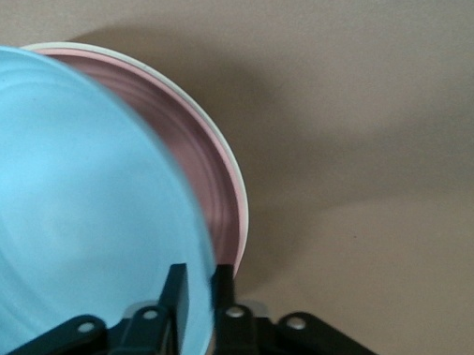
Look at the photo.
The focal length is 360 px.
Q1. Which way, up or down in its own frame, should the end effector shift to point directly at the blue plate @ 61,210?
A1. Go up.

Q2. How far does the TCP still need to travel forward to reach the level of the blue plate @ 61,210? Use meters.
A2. The blue plate @ 61,210: 0.021 m.

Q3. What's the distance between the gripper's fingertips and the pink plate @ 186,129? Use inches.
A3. That's about 3.0 in.

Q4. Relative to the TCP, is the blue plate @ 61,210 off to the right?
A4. nope

